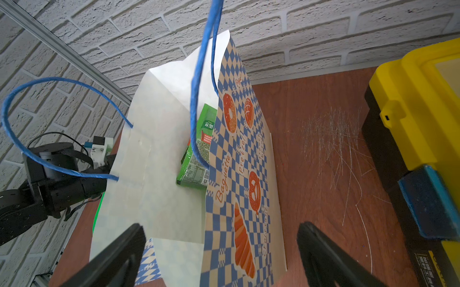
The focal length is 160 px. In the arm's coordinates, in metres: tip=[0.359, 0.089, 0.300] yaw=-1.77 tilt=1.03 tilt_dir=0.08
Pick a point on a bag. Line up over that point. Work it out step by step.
Bag: pixel (213, 231)
Where the gripper would land: (280, 236)
Offset right in the image ≈ -0.021 m
Offset up in the image ≈ 0.001 m
Image right, in the arm's axes = (cos(yaw), sin(yaw)) = (cos(-1.77), sin(-1.77)) = (-0.198, -0.980)
Image up, in the arm's axes = (-sin(yaw), cos(yaw)) = (0.980, -0.198)
Move = offset right × image right + offset up × image up = -0.021 × (-0.198, -0.980) + 0.001 × (0.980, -0.198) = (0.005, 0.020) m
Goal = tip + move = (0.359, 0.089) + (0.005, 0.020) = (0.364, 0.109) m
Length of the move = √(0.005² + 0.020²) = 0.021 m
Lined up already (within 0.02 m)? 0.021 ≥ 0.02, so no
